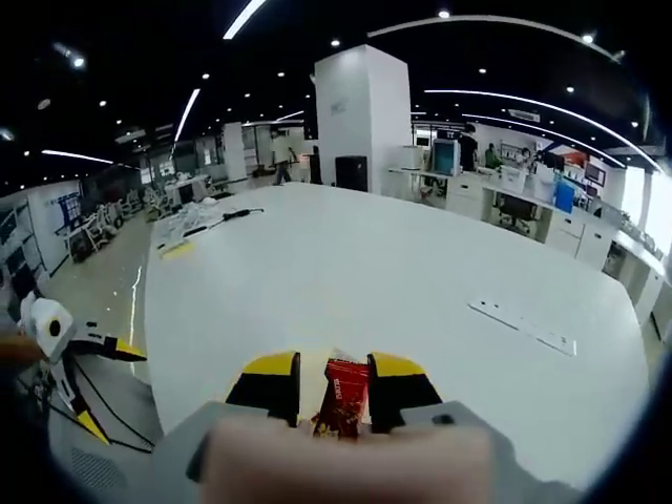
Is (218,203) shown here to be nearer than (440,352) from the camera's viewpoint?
No

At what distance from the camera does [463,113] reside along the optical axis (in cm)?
459.4

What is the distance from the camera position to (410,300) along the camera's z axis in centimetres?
42.3

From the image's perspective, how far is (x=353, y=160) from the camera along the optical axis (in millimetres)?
2536

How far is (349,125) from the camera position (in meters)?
2.596

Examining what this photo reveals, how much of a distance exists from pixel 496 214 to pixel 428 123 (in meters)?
4.372

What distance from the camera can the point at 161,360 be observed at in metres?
0.283

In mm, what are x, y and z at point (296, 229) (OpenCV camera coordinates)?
(-135, -99, 794)

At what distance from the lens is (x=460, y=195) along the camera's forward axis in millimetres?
1935

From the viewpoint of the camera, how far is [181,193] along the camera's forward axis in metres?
4.041

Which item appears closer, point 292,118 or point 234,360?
point 234,360

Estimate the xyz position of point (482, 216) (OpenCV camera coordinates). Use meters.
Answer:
(1.630, -0.439, 2.015)

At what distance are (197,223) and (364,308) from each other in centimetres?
90.1

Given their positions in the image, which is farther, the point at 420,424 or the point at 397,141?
the point at 397,141

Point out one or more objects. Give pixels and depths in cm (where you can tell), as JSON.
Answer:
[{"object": "desk", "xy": [399, 284], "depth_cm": 47.7}, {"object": "red snack packet", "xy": [342, 395]}]

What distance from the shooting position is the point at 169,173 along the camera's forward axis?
4765 millimetres

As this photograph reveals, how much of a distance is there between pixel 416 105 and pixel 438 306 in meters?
6.919

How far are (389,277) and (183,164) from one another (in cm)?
689.8
